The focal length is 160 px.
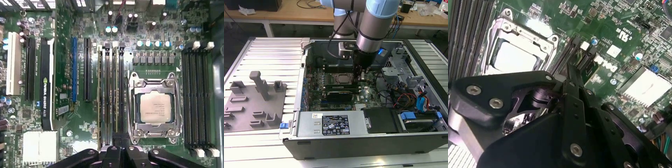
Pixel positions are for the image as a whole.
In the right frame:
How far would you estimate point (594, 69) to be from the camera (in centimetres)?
16.5

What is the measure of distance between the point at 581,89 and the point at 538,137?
7.1 centimetres

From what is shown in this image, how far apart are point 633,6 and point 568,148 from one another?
0.155 metres

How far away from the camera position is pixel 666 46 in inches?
6.87

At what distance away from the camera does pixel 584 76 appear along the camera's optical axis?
0.177 meters

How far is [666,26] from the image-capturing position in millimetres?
162

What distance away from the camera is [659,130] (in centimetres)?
22.2

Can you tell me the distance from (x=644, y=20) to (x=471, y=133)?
18.0 centimetres

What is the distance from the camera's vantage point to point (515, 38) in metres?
0.171

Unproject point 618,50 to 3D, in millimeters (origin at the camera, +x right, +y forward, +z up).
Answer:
(68, 180, 39)

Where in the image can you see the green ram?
(586, 64)

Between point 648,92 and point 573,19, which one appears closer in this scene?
point 573,19

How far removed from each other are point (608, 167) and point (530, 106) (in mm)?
59

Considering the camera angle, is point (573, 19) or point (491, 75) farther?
point (573, 19)

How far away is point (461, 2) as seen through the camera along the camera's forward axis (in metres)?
0.156

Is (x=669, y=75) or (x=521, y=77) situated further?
(x=669, y=75)

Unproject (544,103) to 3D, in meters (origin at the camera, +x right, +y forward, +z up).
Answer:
(-0.011, 0.111, -0.014)

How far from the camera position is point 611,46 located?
0.177m
